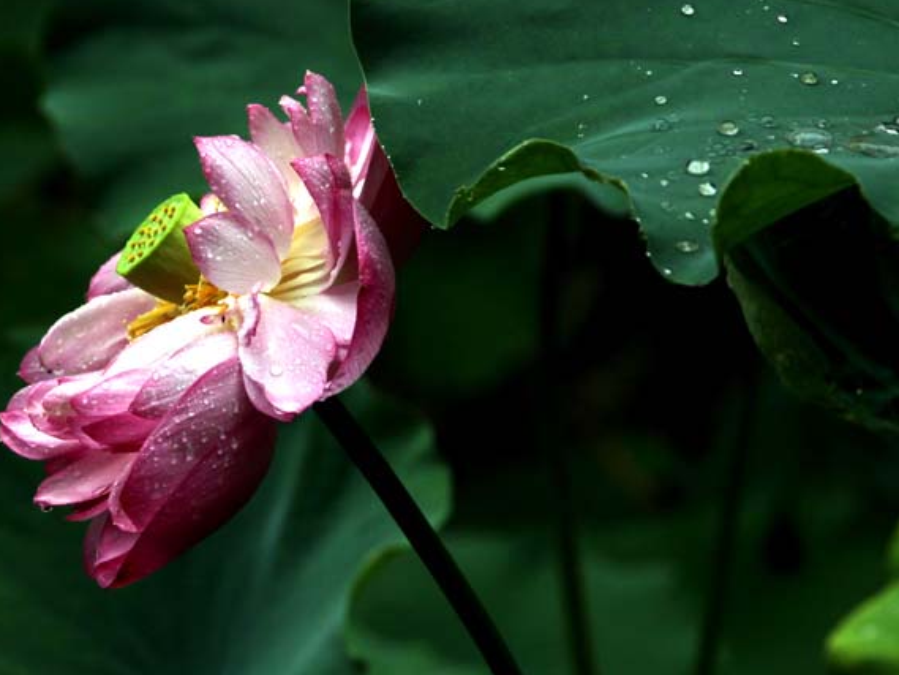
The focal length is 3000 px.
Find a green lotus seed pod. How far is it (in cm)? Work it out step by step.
Location: (161, 250)
Endpoints: (149, 291), (180, 193)
Size in pixels = sqrt((180 - 149)^2 + (291 - 193)^2) = 103 px
Real size ≈ 3.5 cm
Distance = focal length * real size / size in pixels = 3000 * 3.5 / 103 = 101.9 cm
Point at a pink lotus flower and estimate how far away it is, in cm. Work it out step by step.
Location: (217, 335)
Endpoints: (86, 565), (367, 113)
Size in pixels = sqrt((367 - 86)^2 + (565 - 113)^2) = 532 px
Real size ≈ 17.9 cm
Distance = focal length * real size / size in pixels = 3000 * 17.9 / 532 = 100.9 cm
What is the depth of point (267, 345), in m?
0.991
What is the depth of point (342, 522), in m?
1.537
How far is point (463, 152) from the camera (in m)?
1.048
